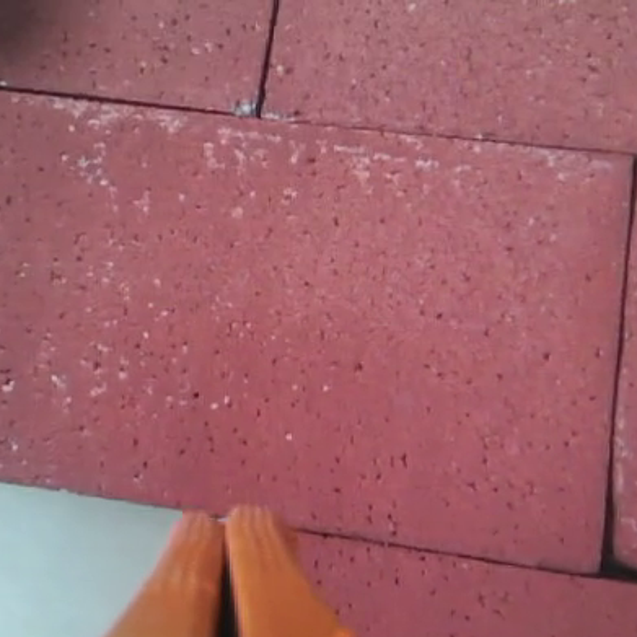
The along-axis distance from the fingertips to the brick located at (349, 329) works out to 12 cm.
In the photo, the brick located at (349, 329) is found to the right of the gripper.
